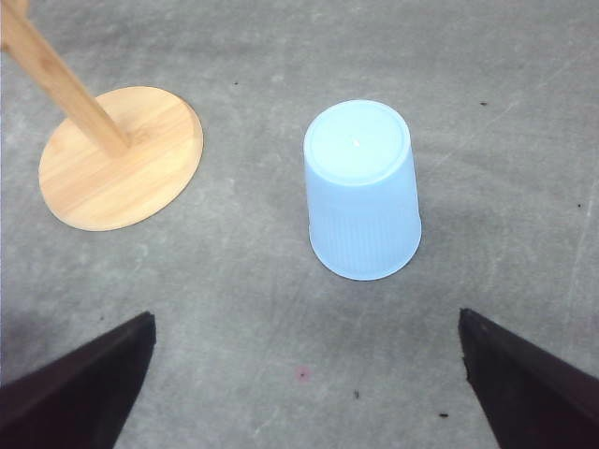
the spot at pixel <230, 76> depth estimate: 42 cm.
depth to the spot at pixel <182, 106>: 39 cm.
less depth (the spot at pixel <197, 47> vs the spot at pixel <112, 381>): The spot at pixel <112, 381>.
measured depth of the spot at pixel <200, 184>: 36 cm.
